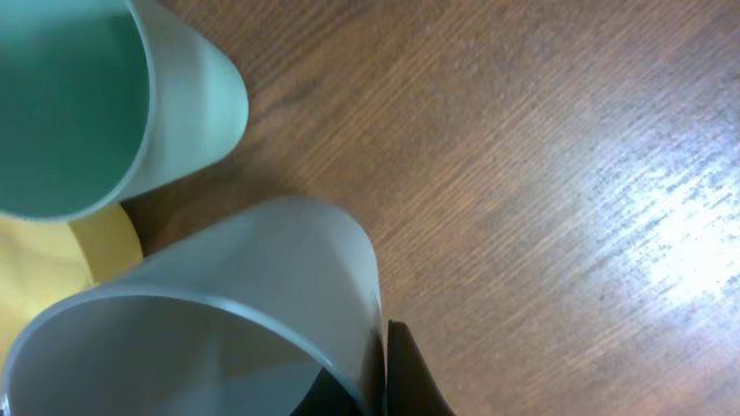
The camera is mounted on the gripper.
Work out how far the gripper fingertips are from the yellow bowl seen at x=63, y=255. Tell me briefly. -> 19.9 cm.
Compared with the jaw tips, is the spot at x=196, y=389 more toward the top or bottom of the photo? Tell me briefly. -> The spot at x=196, y=389 is closer to the bottom edge than the jaw tips.
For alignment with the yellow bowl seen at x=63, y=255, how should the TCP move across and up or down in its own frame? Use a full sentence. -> It's 16.7 cm to the left and 3.8 cm down in the gripper's frame.
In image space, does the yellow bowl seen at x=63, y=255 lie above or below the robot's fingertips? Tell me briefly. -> In the shot, the yellow bowl seen at x=63, y=255 is above the robot's fingertips.
